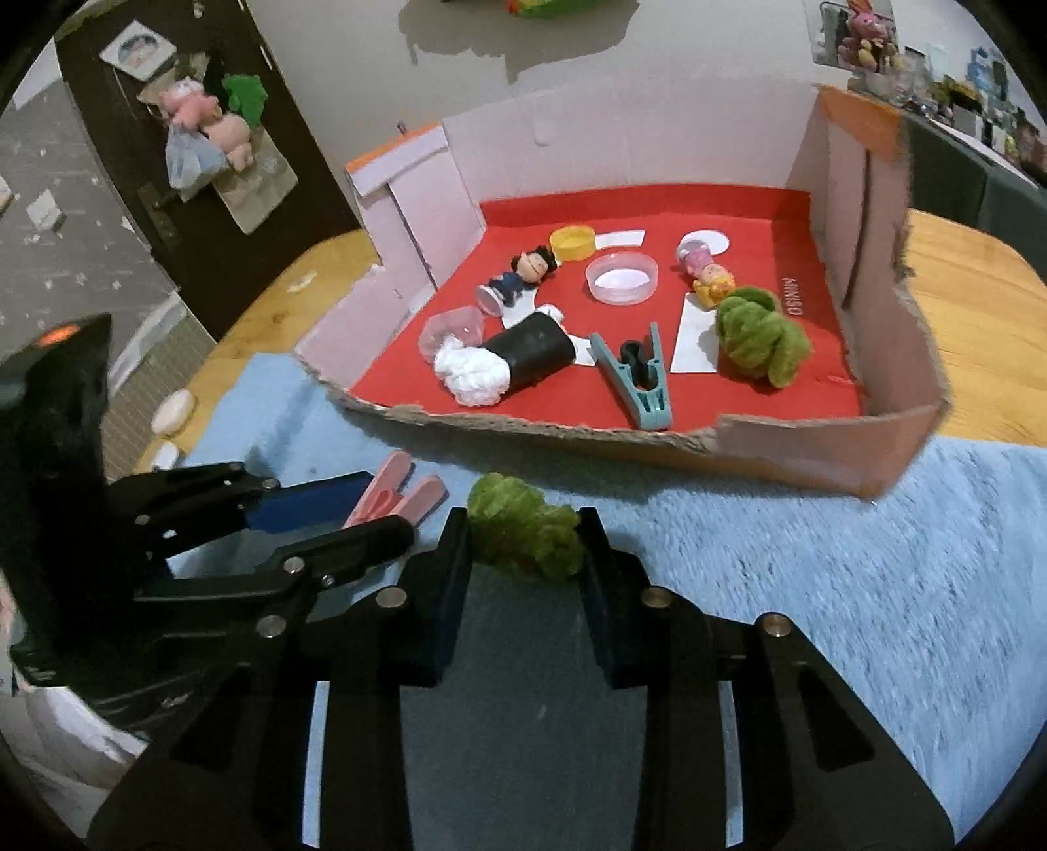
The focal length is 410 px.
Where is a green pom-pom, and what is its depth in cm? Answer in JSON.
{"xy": [525, 536], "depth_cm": 10.4}
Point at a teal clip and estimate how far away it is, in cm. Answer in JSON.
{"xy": [638, 376], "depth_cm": 15.2}
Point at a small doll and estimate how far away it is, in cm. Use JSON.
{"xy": [532, 267], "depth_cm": 22.2}
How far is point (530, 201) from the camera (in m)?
0.270
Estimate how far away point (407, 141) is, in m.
0.213
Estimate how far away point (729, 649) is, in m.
0.064
